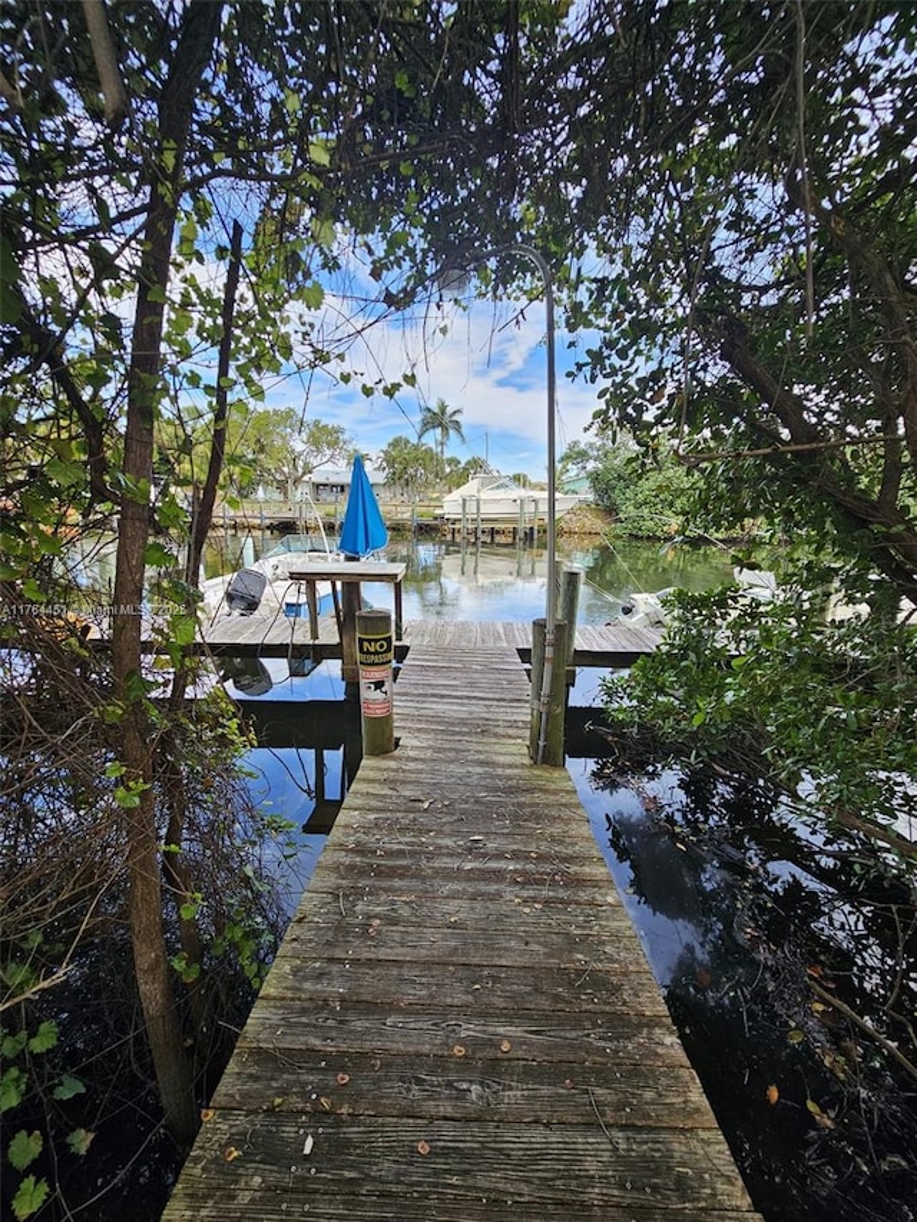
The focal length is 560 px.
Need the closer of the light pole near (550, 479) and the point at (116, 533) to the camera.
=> point at (116, 533)
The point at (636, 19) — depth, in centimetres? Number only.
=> 230.1
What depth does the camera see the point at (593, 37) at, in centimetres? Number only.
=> 235.2
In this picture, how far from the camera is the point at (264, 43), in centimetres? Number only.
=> 222.6
